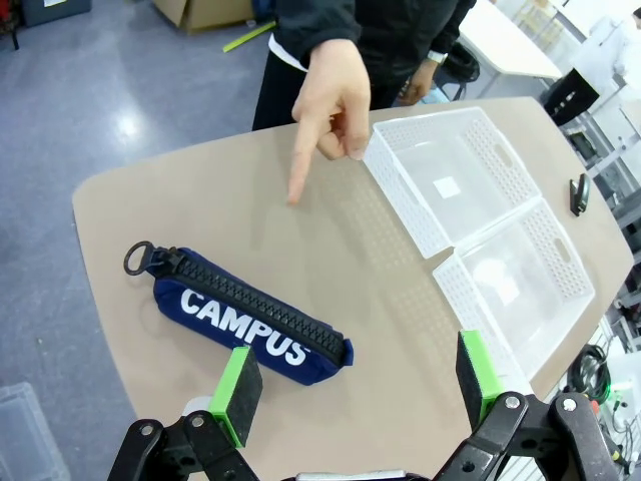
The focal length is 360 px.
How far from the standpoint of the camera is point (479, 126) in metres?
0.65

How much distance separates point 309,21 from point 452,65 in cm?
166.3

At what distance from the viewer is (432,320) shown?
0.49 metres

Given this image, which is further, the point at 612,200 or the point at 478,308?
the point at 612,200

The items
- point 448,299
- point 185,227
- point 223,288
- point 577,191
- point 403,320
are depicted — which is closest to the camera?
point 223,288

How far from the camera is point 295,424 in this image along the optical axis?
380 millimetres

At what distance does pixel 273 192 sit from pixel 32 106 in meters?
1.84

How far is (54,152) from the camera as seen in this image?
52.64 inches

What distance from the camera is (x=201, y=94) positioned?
5.569 feet

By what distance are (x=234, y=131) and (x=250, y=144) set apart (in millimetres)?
1246

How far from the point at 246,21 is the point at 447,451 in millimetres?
2466

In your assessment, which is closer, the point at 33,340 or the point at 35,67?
the point at 33,340

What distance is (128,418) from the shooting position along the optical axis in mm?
1034

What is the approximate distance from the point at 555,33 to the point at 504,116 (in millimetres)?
3324

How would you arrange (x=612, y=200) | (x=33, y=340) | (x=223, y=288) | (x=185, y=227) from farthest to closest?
(x=612, y=200), (x=33, y=340), (x=185, y=227), (x=223, y=288)

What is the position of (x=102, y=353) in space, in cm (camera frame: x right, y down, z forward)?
(-78.3, 38.2, 109.8)

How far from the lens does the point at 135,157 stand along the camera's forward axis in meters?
1.46

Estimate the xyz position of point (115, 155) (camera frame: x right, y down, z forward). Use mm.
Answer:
(-932, -410, 1429)

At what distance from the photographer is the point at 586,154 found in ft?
9.27

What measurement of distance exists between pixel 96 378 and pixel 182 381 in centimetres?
99.5

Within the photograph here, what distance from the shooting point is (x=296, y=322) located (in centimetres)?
33.1

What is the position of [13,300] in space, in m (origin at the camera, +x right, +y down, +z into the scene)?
(-1.196, 0.209, 1.034)

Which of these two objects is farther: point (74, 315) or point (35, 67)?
point (35, 67)
